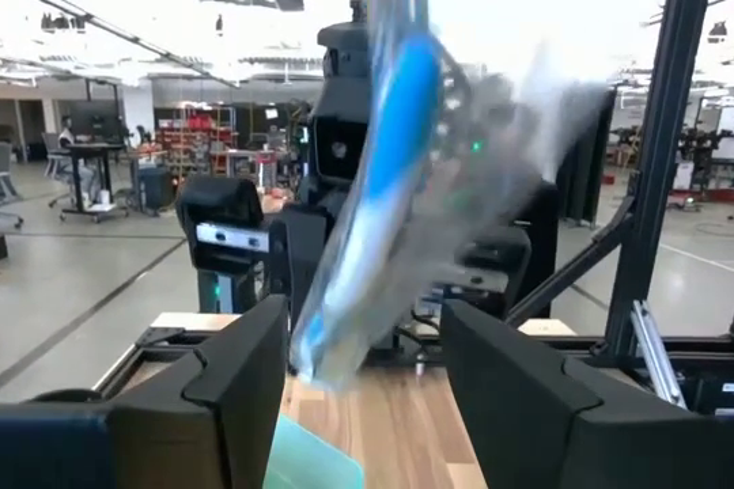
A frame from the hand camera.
the blue bin seen at <310, 466> separation from fingertips (cm)	35.3
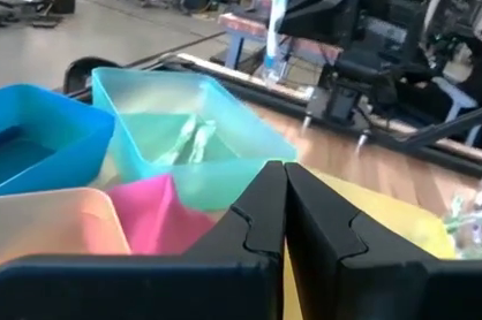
the blue bin seen at <13, 141> separation from fingertips (cm)	42.1
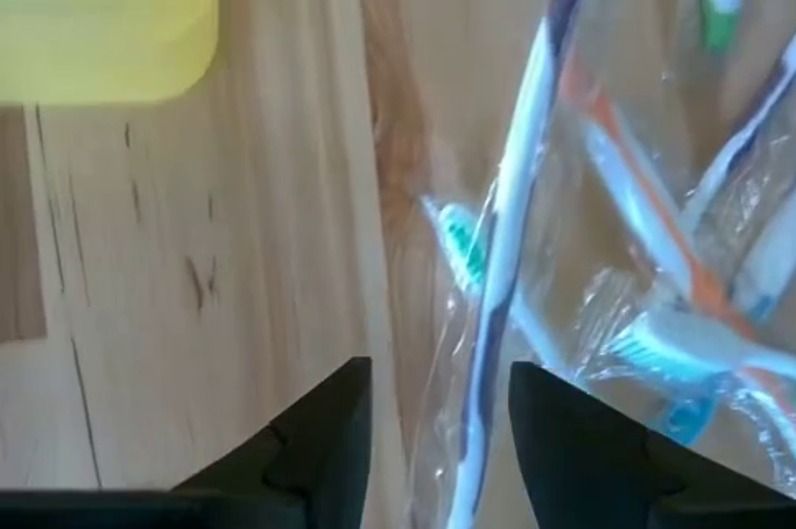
the toothbrush seen at <763, 101> separation from fingertips (cm)	14.9
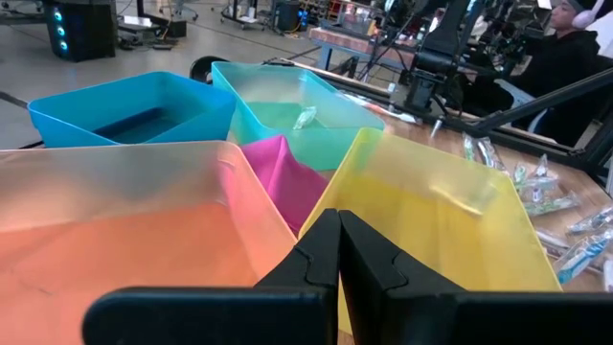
the orange bin seen at <132, 215> separation from fingertips (cm)	27.8
